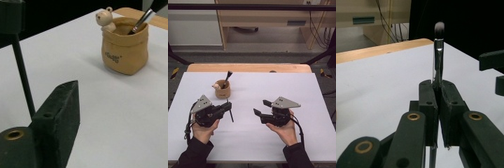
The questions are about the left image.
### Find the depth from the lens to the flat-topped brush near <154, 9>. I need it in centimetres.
approximately 30.0 cm

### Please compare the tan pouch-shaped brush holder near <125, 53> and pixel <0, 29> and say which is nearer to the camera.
pixel <0, 29>

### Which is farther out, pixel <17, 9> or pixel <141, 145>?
pixel <141, 145>

